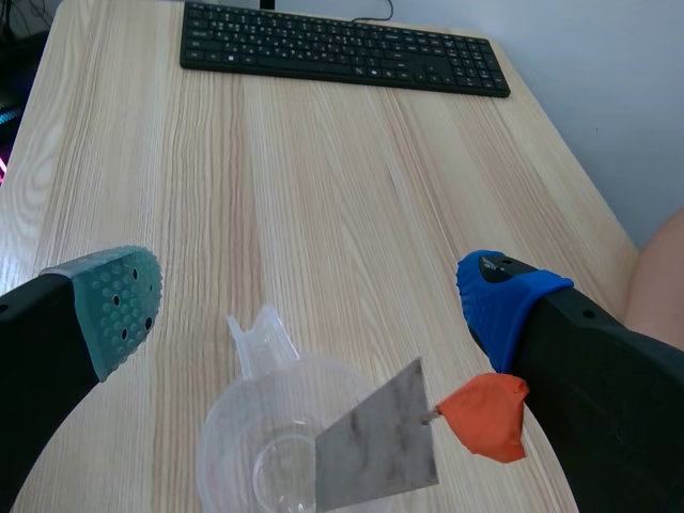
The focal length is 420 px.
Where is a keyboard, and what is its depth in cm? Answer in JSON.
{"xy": [233, 40], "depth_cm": 48.8}
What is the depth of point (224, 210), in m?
0.366
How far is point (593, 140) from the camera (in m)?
0.653
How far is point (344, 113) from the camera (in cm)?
47.3
